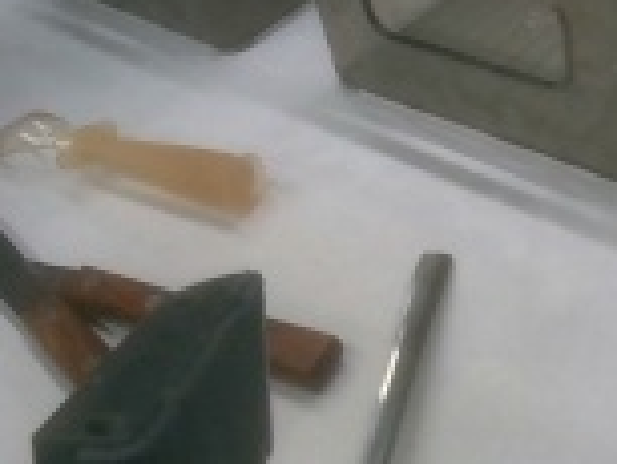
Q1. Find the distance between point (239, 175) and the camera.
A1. 304 mm

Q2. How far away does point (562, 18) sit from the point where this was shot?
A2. 240 mm

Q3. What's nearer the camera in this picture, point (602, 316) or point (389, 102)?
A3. Point (602, 316)

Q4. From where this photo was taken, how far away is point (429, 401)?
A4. 227 mm

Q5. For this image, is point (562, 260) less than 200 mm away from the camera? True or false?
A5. False

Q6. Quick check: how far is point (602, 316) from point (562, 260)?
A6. 25 mm

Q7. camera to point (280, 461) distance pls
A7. 226 mm

